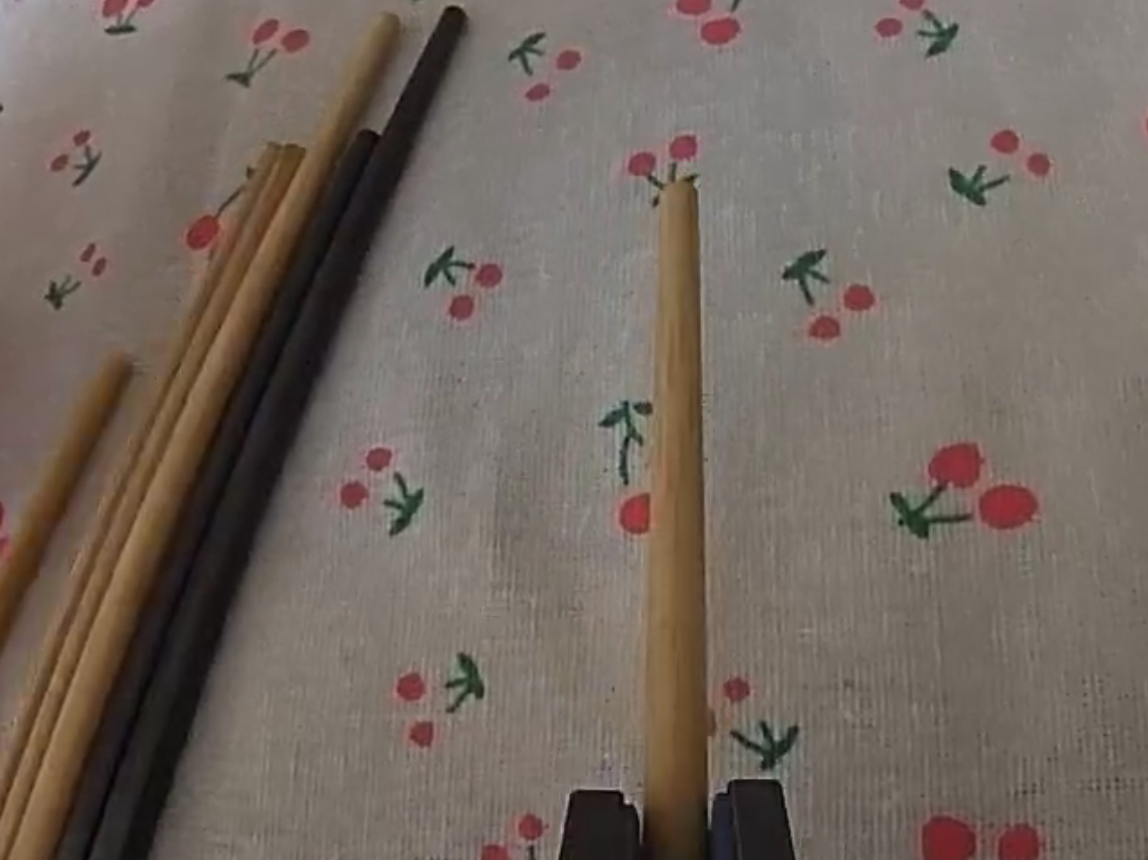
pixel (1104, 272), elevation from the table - 0 centimetres
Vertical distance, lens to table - 16 centimetres
